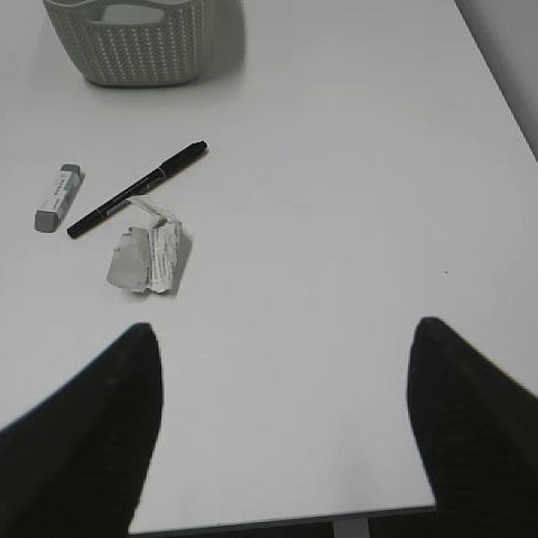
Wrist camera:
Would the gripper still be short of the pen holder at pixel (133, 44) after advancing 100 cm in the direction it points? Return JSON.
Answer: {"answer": false}
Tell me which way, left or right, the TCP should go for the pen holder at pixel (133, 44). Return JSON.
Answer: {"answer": "left"}
